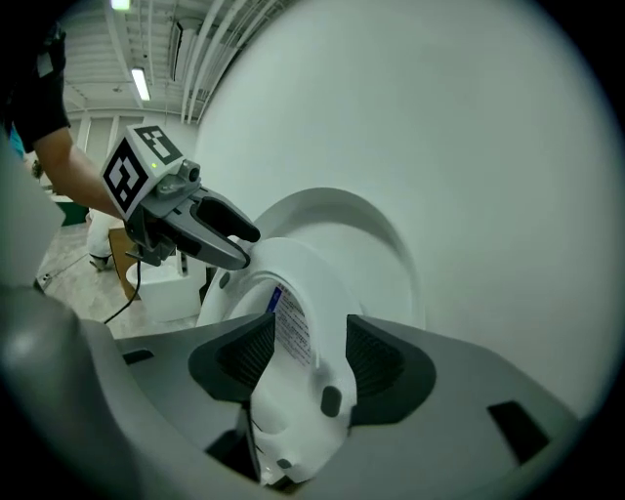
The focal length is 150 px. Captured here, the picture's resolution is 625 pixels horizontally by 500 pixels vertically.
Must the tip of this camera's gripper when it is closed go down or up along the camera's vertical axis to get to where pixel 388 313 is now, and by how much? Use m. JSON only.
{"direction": "down", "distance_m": 0.031}

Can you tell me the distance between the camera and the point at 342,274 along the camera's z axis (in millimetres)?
200

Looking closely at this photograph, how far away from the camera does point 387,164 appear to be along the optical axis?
7.32 inches

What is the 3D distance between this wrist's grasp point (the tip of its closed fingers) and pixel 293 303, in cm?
14.8

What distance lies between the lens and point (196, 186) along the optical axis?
0.523 ft

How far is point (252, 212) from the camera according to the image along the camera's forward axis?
44.1 centimetres

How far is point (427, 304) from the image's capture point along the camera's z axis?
0.144 m

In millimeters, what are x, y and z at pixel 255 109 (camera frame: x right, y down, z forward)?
(-254, -633, 535)

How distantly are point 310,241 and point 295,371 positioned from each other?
241mm

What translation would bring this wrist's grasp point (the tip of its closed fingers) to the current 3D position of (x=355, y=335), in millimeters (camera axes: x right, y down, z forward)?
(35, 3, -26)

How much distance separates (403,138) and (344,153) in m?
0.102

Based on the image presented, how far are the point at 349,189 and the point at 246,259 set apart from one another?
181mm

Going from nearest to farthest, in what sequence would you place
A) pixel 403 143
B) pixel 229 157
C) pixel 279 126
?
pixel 403 143 → pixel 279 126 → pixel 229 157

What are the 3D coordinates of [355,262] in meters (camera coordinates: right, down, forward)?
(0.062, 0.024, 0.191)

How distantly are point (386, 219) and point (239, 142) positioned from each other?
0.783m

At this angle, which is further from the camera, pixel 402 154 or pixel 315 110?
pixel 315 110

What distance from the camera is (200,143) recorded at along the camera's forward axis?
1.845 m

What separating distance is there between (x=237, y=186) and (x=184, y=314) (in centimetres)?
108.0

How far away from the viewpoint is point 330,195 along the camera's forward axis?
0.197 m

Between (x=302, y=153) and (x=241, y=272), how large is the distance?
0.280 meters

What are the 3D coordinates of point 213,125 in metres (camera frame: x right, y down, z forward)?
(-1.094, -1.354, 1.246)

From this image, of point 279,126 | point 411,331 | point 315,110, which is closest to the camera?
point 411,331

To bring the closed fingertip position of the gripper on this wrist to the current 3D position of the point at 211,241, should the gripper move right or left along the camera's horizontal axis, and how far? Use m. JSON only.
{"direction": "left", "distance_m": 0.093}

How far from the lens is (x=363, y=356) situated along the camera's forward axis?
7.2 centimetres

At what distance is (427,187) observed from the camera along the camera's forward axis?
152 mm

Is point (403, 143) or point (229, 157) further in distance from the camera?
point (229, 157)

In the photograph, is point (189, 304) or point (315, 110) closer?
point (315, 110)
